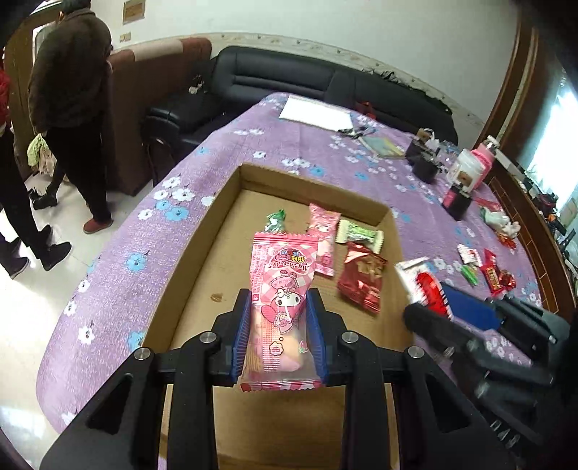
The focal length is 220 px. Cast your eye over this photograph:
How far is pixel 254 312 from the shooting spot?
4.12 inches

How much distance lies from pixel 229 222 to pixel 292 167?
5.65 inches

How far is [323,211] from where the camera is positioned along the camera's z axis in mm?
255

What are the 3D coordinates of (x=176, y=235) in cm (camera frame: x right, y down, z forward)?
(-10.4, -0.2, 21.1)

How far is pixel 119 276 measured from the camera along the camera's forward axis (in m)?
0.170

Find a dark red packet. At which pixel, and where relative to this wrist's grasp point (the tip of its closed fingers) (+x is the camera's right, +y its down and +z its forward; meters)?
(363,276), offset (0.082, 0.003, 0.071)

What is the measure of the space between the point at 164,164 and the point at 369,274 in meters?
1.301

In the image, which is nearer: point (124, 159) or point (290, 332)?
point (290, 332)

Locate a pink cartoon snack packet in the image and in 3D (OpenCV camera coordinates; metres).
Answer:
[281, 289], at (0.002, 0.026, 0.109)

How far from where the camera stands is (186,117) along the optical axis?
97.5 centimetres

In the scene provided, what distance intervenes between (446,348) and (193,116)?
1295 millimetres

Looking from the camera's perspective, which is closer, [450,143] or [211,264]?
[211,264]

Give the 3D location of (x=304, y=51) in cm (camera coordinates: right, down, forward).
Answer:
(18.4, -129.9, 114.6)

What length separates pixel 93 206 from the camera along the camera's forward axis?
94.3cm

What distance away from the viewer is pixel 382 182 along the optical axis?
355 mm

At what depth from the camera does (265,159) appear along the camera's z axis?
1.070 feet

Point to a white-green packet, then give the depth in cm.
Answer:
(359,233), 24.0 cm

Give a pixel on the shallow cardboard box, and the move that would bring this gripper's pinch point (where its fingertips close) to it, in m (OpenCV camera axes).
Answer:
(195,260), offset (-0.073, -0.014, 0.056)

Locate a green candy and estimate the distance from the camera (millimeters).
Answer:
(276, 219), 232 millimeters

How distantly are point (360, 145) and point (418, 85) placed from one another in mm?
1397

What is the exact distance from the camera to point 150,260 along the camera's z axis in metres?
0.188

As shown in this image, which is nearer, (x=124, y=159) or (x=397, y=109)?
(x=124, y=159)
